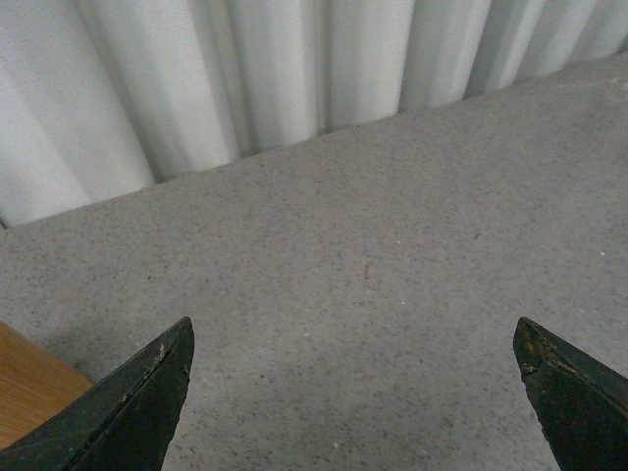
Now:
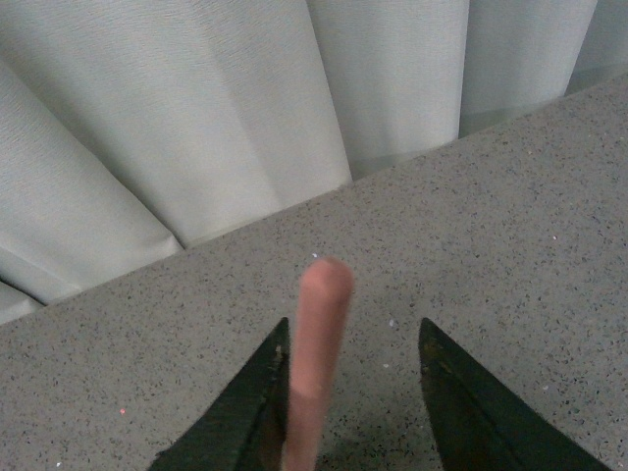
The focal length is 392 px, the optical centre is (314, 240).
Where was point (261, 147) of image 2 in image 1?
[65, 150]
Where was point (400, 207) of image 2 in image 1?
[178, 204]
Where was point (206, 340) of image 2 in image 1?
[5, 289]
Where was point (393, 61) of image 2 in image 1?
[171, 103]
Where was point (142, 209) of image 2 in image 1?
out of view
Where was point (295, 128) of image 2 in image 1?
[93, 139]
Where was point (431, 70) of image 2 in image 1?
[198, 111]
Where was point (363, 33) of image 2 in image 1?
[146, 82]
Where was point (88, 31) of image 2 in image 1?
out of view
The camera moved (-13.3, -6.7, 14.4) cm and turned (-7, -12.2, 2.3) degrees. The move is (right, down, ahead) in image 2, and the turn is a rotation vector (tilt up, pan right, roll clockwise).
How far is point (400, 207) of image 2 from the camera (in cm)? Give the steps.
Match in image 1: (178, 204)
Lens distortion: small
With the camera's turn undone = (178, 204) rotated by (7, 12.2, -2.3) degrees = (263, 161)
Parallax in x = 263 - 400 = -137 px
Pixels from centre = 263 - 314 = -51 px
Depth = (focal length · move right - pixels from centre · move ahead) / parallax = (392 · (-13.3) - (-51) · 14.4) / (-137) = (-5213.6 - (-734.4)) / (-137) = -4479.2 / (-137) = 32.7 cm
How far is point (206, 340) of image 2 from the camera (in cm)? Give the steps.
Match in image 1: (5, 289)
Lens distortion: small
With the camera's turn undone = (5, 289) rotated by (7, 12.2, -2.3) degrees = (125, 247)
Parallax in y = 247 - 340 = -93 px
Pixels from centre = 247 - 240 = 7 px
Depth = (focal length · move down - pixels from centre · move ahead) / parallax = (392 · (-6.7) - 7 · 14.4) / (-93) = (-2626.4 - 100.8) / (-93) = -2727.2 / (-93) = 29.3 cm
